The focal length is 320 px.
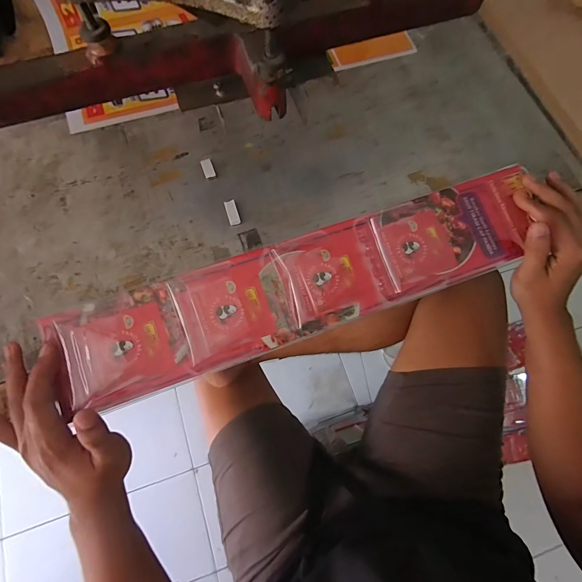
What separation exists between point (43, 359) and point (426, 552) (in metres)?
0.39

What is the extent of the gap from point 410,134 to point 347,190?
0.12 m

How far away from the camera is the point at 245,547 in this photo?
0.47 metres

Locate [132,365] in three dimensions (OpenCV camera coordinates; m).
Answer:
(-0.156, 0.073, 0.320)

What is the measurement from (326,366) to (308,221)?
0.92 meters

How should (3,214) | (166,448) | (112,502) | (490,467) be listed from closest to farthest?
(112,502)
(3,214)
(490,467)
(166,448)

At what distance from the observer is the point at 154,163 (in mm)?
394

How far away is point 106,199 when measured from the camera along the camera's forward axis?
0.38 metres

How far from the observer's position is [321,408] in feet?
3.77

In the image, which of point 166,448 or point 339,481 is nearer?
point 339,481

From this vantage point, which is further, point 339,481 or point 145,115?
point 339,481

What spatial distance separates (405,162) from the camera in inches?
15.86

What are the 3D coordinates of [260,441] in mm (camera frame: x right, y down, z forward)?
(-51, 250, 538)

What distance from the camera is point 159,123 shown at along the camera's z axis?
0.41 m

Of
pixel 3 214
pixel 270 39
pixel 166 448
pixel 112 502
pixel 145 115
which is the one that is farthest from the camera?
pixel 166 448

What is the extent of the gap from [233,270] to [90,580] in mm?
332

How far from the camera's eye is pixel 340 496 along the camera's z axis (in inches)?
18.10

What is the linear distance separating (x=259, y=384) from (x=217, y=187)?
1.369 ft

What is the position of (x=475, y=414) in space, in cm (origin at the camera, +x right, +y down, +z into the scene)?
(27.1, 18.2, 47.7)

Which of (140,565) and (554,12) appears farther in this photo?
(554,12)

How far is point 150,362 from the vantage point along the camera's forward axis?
0.32 meters

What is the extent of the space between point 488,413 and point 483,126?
400 mm

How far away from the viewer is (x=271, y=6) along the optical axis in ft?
0.68
